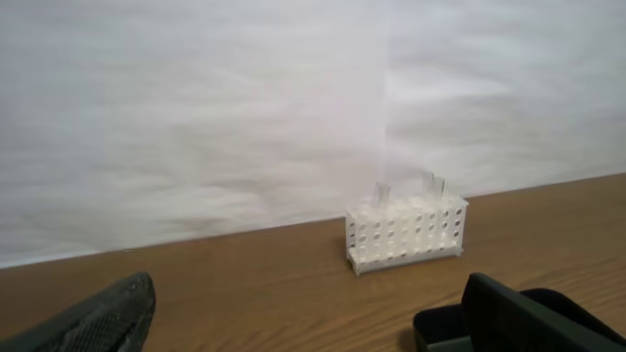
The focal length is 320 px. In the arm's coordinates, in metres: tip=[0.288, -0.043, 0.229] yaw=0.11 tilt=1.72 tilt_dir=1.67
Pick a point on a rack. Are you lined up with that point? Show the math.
Rack: at (406, 233)
Spot straight below the gripper: below the image
Offset right in the image ~ 0.113 m
Offset up in the image ~ 0.353 m
Image right, in the arm's axes = (cos(yaw), sin(yaw)) = (cos(0.11), sin(0.11)) = (0.994, 0.110)
Image up, in the arm's axes = (-sin(yaw), cos(yaw)) = (-0.110, 0.994)
Move = offset right * image right + offset up * image up = 0.113 * (0.994, 0.110) + 0.353 * (-0.110, 0.994) = (0.073, 0.363) m
Target = tip + move = (0.288, -0.043) + (0.073, 0.363) = (0.361, 0.320) m
Distance to move = sqrt(0.073**2 + 0.363**2) = 0.370 m
Lined up (within 0.02 m)? 0.370 >= 0.02, so no
